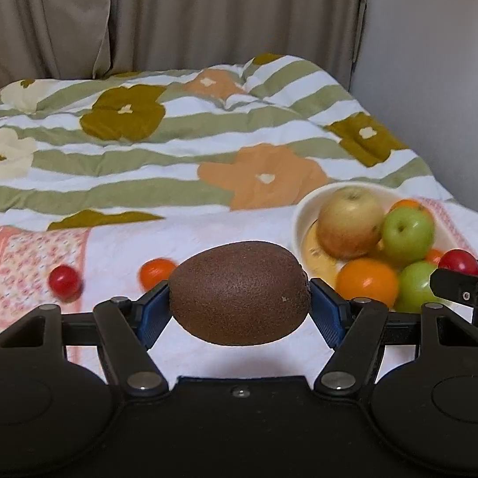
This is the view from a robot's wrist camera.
If someone denied that the brown kiwi is nearer the camera than the red tomato @ x=64, y=280, would they be right or wrong? Wrong
Sweeping the brown kiwi farther from the red tomato @ x=64, y=280: fingers go on which side of the brown kiwi, left or right, in the camera view? Left
First claim: the red tomato @ x=64, y=280 is nearer the camera than the brown kiwi. Second claim: the brown kiwi is nearer the camera than the red tomato @ x=64, y=280. Which is false, the second claim or the first claim? The first claim
Would a person facing the camera need to reach to their right to get the red tomato @ x=64, y=280? Yes
